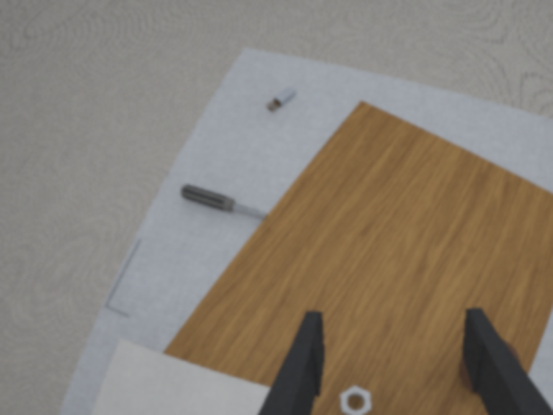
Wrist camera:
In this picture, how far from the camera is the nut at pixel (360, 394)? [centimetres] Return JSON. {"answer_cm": 39.4}
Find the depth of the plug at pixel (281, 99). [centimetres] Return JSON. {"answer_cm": 59.4}
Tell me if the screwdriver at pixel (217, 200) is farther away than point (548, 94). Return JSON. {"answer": false}
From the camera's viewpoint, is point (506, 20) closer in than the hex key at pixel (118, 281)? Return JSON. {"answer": false}
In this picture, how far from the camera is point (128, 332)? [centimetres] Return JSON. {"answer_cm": 45.4}
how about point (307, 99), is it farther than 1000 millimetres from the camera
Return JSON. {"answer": false}
